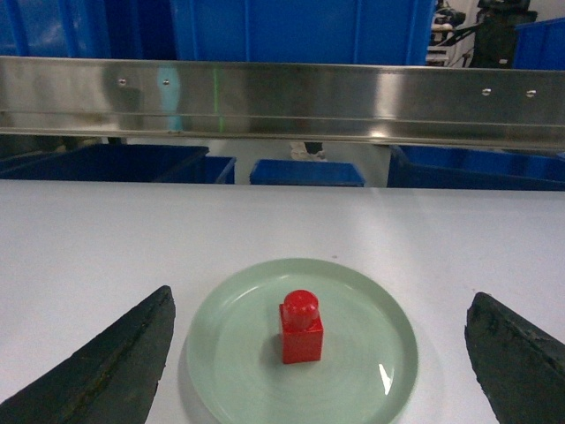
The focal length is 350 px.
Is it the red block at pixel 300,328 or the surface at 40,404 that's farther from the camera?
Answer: The red block at pixel 300,328
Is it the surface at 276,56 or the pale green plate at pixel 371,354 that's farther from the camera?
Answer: The surface at 276,56
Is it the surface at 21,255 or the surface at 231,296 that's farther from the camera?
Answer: The surface at 21,255
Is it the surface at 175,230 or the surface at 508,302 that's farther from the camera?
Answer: The surface at 175,230
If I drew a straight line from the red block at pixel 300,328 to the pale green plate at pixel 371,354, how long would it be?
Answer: Approx. 70 mm
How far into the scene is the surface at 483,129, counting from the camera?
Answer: Approx. 465 mm
